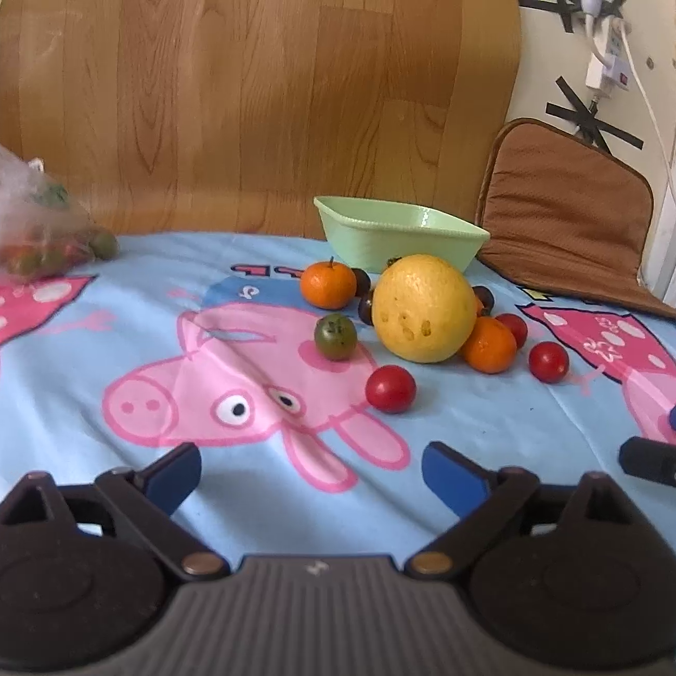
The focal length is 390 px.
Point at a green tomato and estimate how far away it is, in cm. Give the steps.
Location: (335, 337)
Edge pixels: (335, 313), (335, 361)
Apparent size = 361 - 313 = 48 px
Physical size ≈ 2.8 cm
Distance = focal length · physical size / apparent size = 390 · 2.8 / 48 = 22.8 cm
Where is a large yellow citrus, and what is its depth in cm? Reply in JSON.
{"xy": [422, 307], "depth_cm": 21.0}
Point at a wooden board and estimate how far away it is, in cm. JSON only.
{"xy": [255, 114], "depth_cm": 41.1}
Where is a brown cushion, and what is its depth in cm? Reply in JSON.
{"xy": [567, 219], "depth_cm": 47.9}
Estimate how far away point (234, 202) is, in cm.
47.9
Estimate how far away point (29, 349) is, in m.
0.209
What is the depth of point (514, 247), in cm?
49.3
